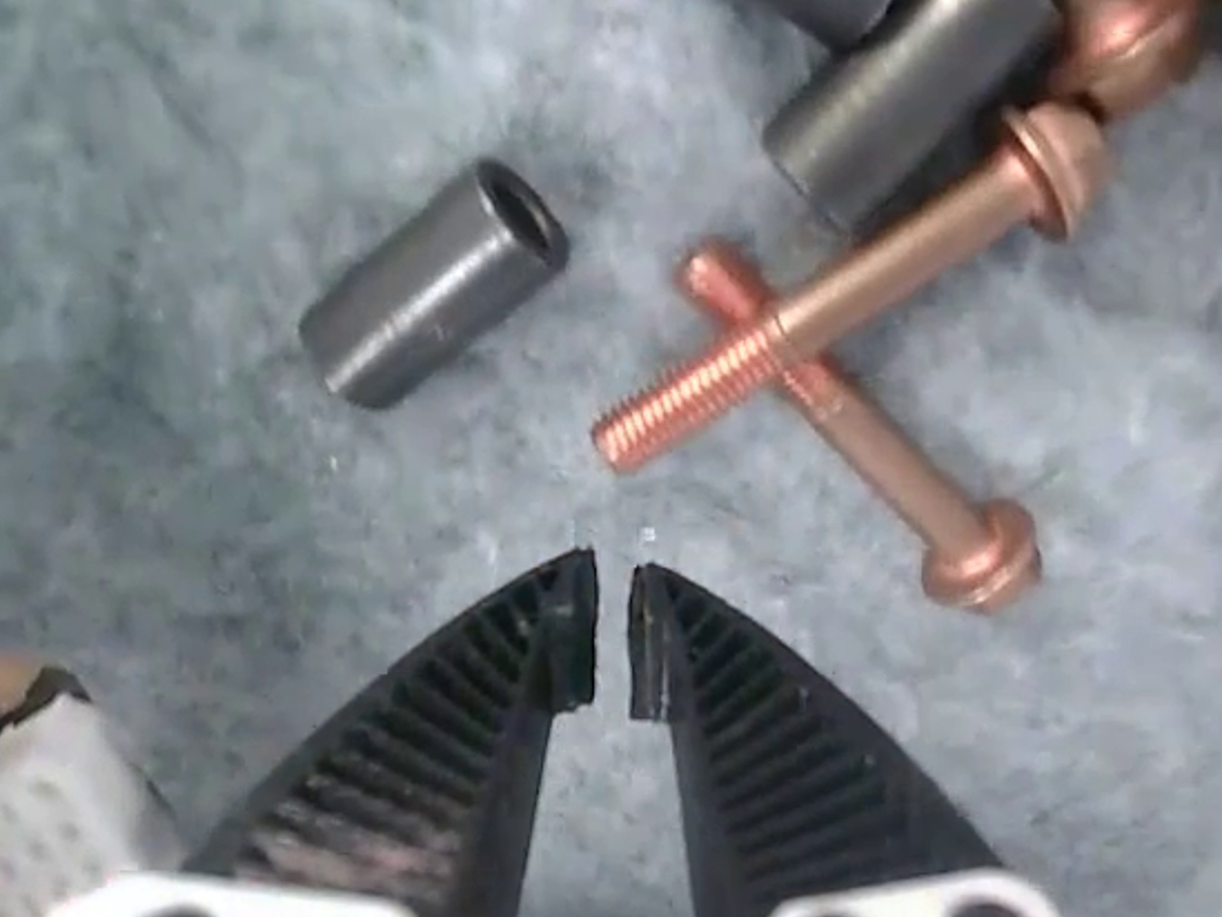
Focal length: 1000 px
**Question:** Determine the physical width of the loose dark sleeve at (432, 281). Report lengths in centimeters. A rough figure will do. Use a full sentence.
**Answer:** The real width of the loose dark sleeve at (432, 281) is roughly 2 centimeters.

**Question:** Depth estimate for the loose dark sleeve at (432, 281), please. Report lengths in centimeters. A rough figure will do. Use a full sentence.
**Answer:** The distance from the camera to the loose dark sleeve at (432, 281) is 13 centimeters.

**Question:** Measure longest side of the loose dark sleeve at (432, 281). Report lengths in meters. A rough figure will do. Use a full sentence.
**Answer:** The span of the loose dark sleeve at (432, 281) along its longest direction is 0.04 meters.

